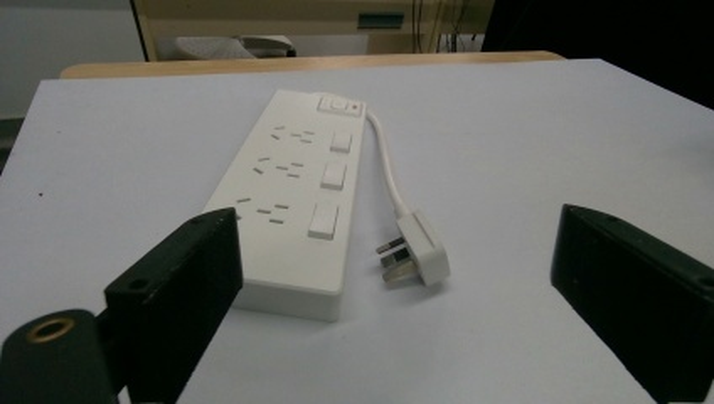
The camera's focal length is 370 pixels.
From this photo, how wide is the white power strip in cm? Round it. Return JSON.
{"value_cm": 8}
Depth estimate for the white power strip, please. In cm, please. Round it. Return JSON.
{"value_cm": 24}
